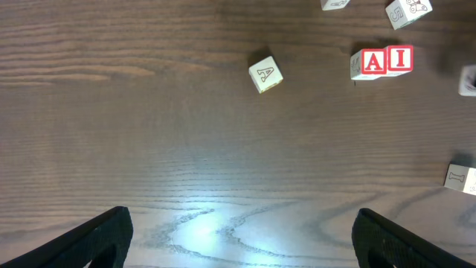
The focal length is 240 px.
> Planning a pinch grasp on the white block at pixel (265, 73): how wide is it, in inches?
roughly 1.3 inches
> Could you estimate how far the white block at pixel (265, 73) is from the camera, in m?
roughly 0.280 meters
